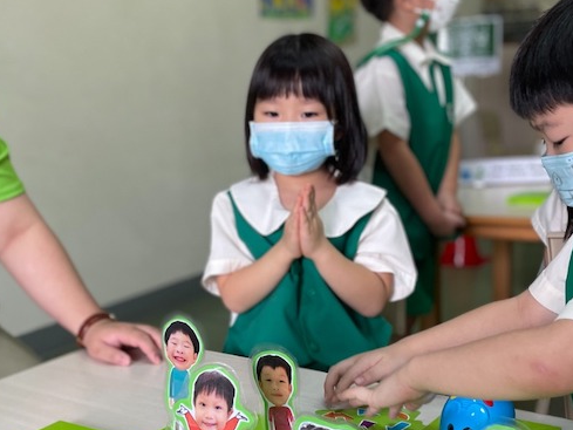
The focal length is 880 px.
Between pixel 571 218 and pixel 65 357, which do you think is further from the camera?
pixel 65 357

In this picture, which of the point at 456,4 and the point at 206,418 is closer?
the point at 206,418

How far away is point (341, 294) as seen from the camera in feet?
5.18

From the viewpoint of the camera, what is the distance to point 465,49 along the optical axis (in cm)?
382

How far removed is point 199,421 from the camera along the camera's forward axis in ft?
2.82

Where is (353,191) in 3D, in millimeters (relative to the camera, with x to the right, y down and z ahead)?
(122, -42, 1648)

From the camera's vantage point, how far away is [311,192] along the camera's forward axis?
4.81ft

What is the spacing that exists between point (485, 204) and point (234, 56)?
6.48 feet

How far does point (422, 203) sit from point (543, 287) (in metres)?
1.21

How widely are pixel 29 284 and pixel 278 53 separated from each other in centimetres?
63

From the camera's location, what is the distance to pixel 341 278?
1.54 metres

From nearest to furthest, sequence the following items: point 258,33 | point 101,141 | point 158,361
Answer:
1. point 158,361
2. point 101,141
3. point 258,33

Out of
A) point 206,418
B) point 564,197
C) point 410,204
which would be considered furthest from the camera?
point 410,204

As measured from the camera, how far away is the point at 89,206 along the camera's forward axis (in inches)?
133

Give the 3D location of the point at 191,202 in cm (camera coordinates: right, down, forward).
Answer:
(-42, -6, 390)

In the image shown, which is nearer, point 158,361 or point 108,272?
point 158,361

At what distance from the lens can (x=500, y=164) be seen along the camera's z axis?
2.61 meters

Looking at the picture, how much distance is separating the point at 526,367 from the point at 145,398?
1.91ft

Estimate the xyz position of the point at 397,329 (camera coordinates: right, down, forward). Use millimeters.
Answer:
(259, 269, 2069)

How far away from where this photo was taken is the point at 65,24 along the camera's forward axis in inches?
127

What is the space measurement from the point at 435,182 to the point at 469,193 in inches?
4.4

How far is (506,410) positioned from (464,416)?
0.07 m

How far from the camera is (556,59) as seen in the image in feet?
3.21
